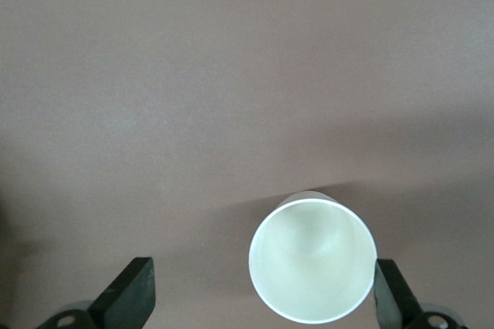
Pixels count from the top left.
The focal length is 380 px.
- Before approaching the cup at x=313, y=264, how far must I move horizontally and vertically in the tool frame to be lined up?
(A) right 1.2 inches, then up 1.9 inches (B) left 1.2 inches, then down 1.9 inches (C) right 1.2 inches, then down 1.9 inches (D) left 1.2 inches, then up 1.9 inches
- C
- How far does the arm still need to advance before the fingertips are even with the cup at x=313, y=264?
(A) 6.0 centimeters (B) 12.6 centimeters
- B
